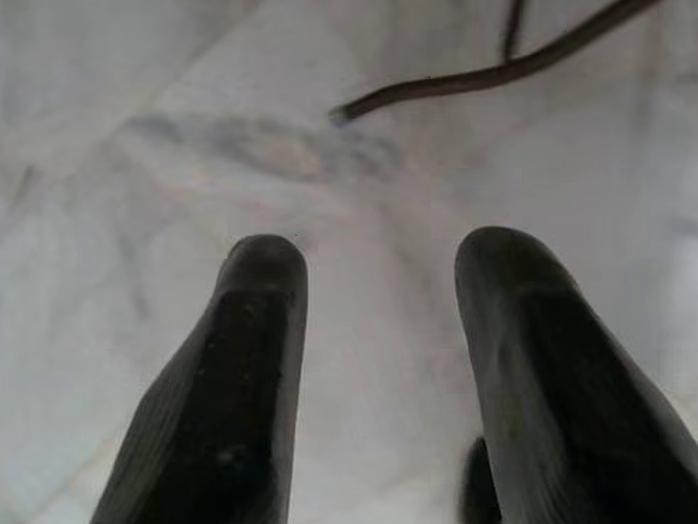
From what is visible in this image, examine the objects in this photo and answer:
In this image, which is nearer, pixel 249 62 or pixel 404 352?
pixel 404 352

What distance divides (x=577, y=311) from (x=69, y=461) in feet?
2.48

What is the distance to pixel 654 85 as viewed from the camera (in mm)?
749

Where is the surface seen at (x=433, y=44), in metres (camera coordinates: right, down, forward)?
(0.113, -0.295, 0.790)

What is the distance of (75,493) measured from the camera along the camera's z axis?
69.1cm

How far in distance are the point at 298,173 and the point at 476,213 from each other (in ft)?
0.75

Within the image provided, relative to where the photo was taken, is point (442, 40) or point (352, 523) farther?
point (442, 40)

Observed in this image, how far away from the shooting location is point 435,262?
0.69 m

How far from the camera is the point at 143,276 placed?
0.74 metres

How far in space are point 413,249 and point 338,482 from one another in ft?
0.90

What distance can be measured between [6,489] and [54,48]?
0.60 meters

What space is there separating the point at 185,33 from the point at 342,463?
2.022 ft

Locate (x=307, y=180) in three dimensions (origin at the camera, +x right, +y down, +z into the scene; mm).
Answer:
(-53, -103, 743)

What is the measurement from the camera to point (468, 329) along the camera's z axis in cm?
9.7

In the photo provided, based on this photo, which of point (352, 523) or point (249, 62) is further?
point (249, 62)

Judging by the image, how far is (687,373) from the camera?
0.64 metres

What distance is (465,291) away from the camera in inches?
3.96

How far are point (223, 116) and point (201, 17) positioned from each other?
166mm

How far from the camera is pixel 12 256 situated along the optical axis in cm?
78.5

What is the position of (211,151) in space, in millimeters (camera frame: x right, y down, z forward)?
(-183, -146, 776)

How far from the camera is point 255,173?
757 millimetres
